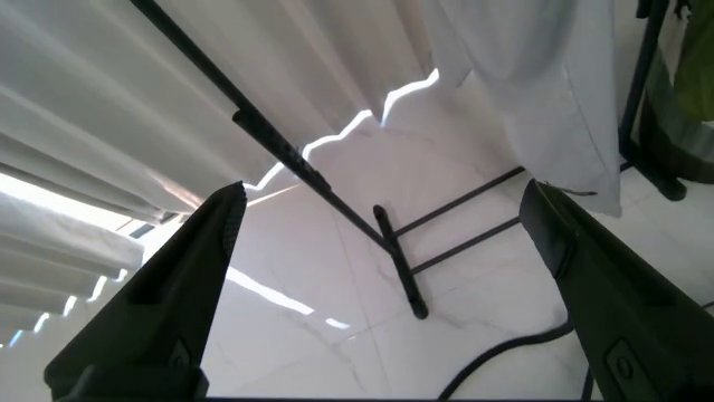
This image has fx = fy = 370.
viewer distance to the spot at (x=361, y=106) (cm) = 144
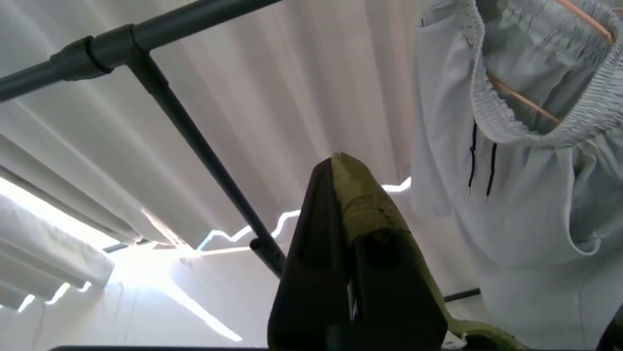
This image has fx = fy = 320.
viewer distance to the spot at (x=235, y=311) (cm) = 131
